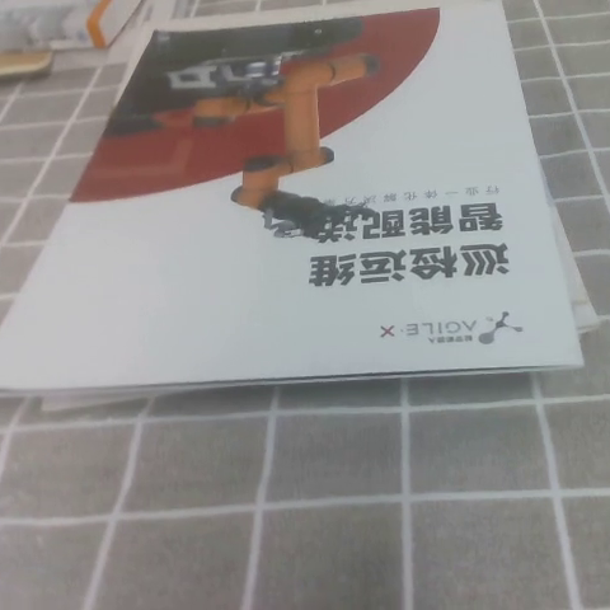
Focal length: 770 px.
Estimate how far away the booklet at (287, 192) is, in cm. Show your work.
Actual size ≈ 20.9 cm
Edges: (70, 203), (543, 180)
Size in the image = sqrt((543 - 70)^2 + (203 - 180)^2) = 474 px
Distance = focal length * actual size / size in the image = 770 * 20.9 / 474 = 34.0 cm
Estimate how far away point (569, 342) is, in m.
0.264
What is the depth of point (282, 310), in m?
0.286
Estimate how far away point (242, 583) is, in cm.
23.1
